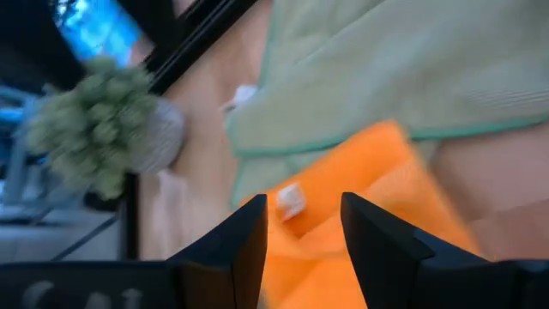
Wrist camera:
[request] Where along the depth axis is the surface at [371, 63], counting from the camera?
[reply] The depth is 19.5cm.
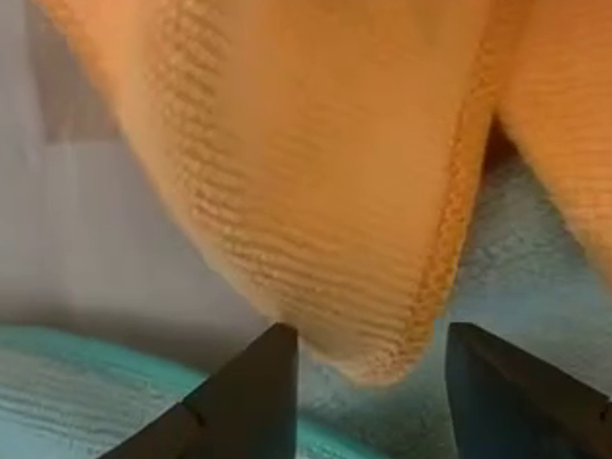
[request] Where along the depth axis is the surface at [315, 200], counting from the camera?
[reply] The depth is 9.4cm.
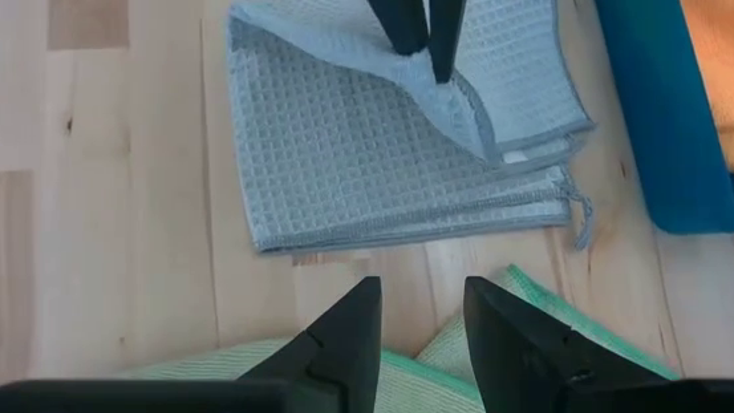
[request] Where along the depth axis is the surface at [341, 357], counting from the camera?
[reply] The depth is 6.4cm.
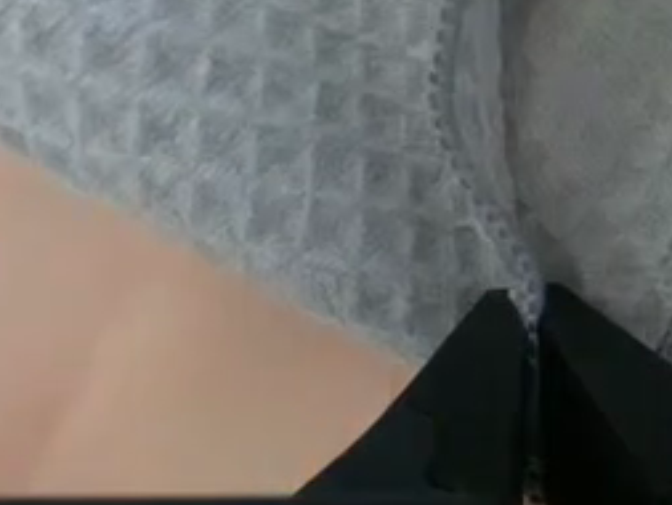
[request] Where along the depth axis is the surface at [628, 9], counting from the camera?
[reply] The depth is 10.2cm.
